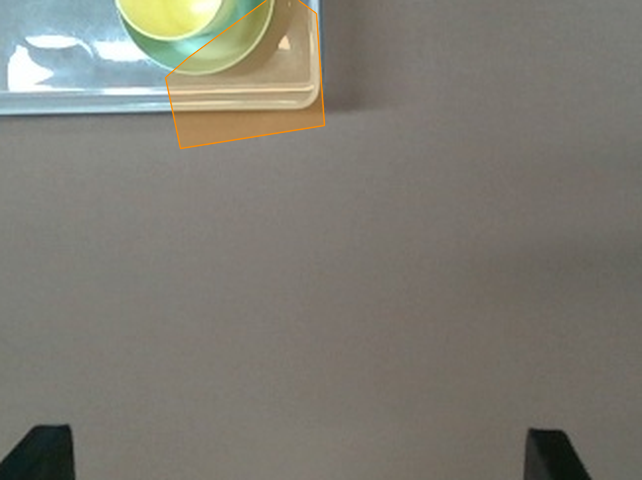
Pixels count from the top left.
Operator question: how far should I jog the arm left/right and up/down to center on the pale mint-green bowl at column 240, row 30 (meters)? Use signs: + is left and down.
[+0.068, -0.140]
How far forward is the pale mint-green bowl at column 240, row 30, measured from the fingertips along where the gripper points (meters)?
0.401
